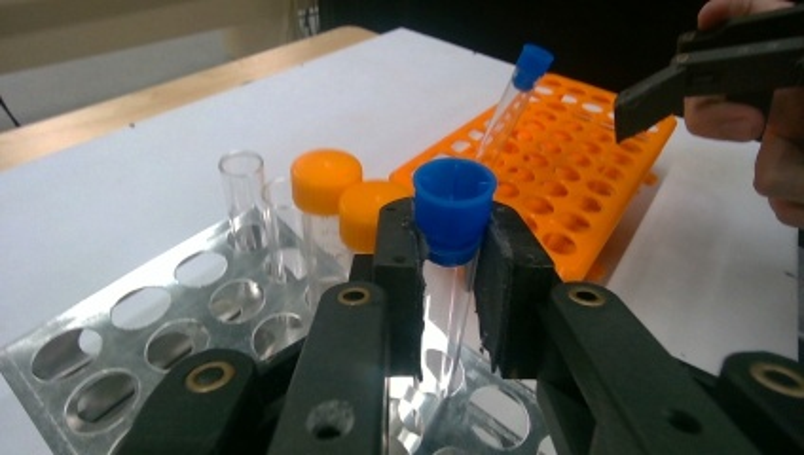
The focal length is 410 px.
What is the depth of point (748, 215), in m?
0.32
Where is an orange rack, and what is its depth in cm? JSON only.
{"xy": [571, 175], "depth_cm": 27.2}
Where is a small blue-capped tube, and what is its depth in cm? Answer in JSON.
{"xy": [533, 61], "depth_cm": 20.7}
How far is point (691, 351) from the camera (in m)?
0.23
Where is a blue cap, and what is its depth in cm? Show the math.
Pixel: (450, 232)
Endpoints: (455, 158), (455, 264)
Size in the image = 264 − 158 = 106 px
Physical size ≈ 2.4 cm
Depth = focal length × physical size / size in the image = 410 × 2.4 / 106 = 9.3 cm
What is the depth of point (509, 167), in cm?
26.7
